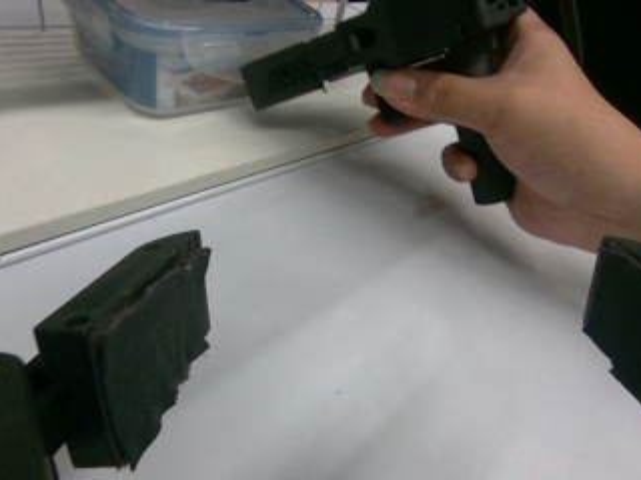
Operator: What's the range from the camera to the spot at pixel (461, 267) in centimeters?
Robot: approximately 23.3cm
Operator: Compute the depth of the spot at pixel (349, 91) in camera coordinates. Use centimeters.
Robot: approximately 32.5cm
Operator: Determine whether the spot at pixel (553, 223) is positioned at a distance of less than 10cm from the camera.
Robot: no
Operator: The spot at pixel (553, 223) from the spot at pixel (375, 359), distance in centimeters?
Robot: approximately 11.1cm
